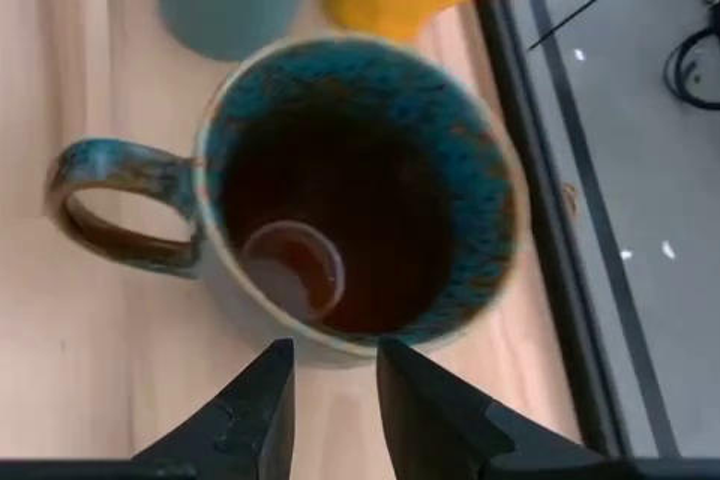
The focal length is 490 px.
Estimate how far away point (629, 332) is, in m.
1.381
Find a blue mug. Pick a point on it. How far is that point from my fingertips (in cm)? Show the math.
Where the fingertips would meet: at (341, 355), depth ≈ 10.9 cm
Blue mug: at (224, 29), depth ≈ 25.0 cm
Ahead = object depth − fingertip depth = 25.0 − 10.9 = 14.1 cm
Right of the fingertips ≈ -4.7 cm
Down from the fingertips ≈ -14.4 cm
Straight-line distance = √(ahead² + right² + down²) = √(14.1² + (-4.7)² + (-14.4)²) = 20.7 cm
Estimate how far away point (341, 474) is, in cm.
22.7
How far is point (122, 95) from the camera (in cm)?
24.8
